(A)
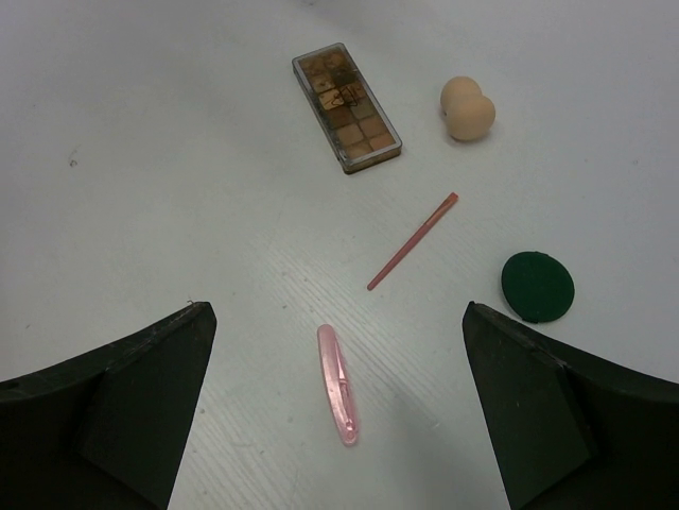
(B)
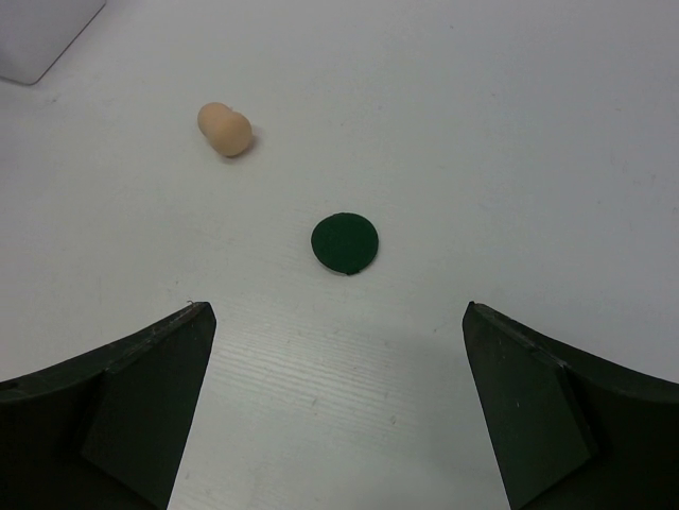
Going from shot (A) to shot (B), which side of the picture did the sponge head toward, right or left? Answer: Left
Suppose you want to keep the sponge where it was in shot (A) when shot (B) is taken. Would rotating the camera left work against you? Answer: No
